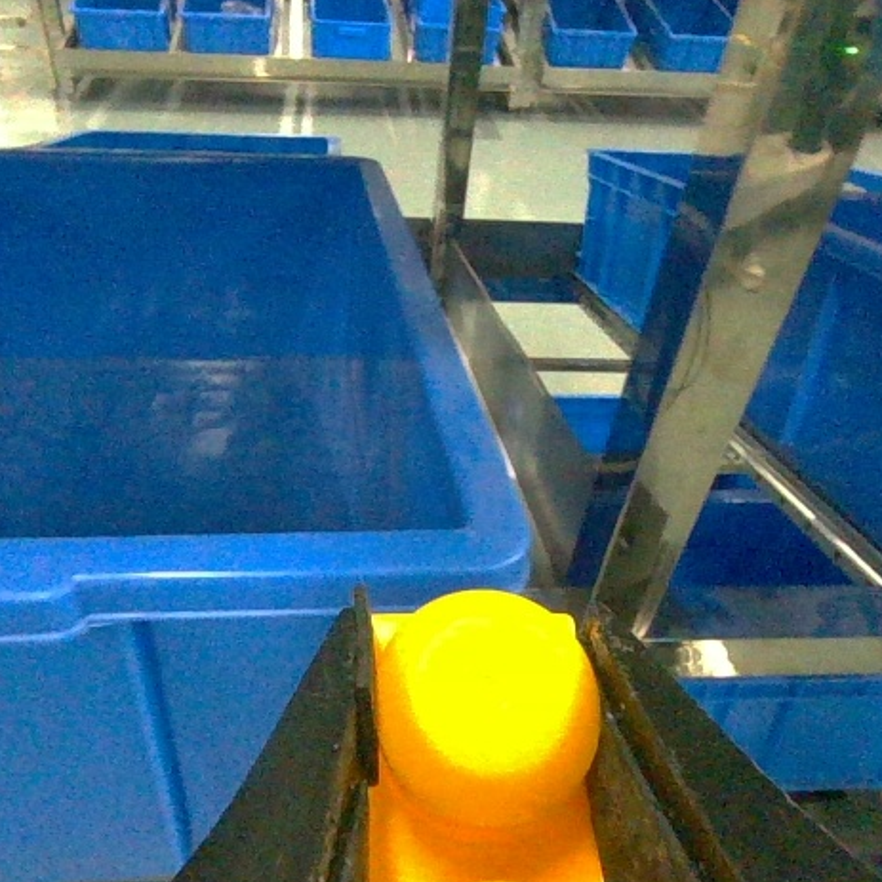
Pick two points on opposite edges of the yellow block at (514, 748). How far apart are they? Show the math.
True size ≈ 2.3 cm
Edges: (381, 748), (595, 748)
Size in the image = 595 − 381 = 214 px
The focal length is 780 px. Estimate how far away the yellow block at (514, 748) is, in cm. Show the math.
Depth = focal length × true size ÷ size in the image = 780 × 2.3 ÷ 214 = 8.4 cm
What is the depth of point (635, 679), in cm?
8.0
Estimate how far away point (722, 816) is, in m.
0.066
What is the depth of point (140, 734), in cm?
22.6
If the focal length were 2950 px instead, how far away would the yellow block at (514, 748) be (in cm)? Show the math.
Depth = focal length × true size ÷ size in the image = 2950 × 2.3 ÷ 214 = 31.7 cm
